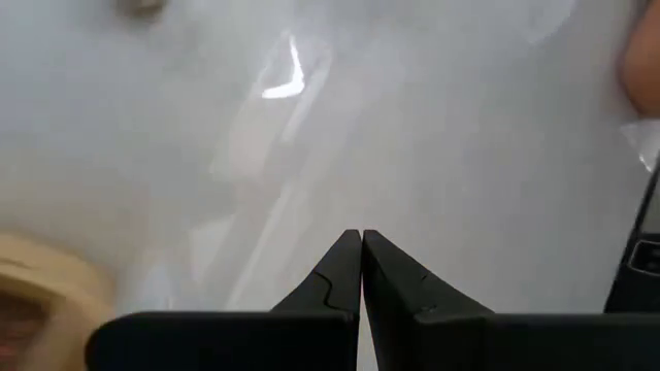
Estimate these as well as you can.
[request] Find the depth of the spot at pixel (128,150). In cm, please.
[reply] I'd estimate 20.9 centimetres.
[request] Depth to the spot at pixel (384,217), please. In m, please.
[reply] Maybe 0.291 metres.
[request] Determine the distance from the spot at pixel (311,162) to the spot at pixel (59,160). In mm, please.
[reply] ~159 millimetres
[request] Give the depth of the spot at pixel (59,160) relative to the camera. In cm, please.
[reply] Maybe 19.5 centimetres.
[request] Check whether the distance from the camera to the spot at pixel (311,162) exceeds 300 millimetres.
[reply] no
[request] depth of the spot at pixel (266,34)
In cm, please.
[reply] Roughly 23.8 centimetres from the viewpoint.
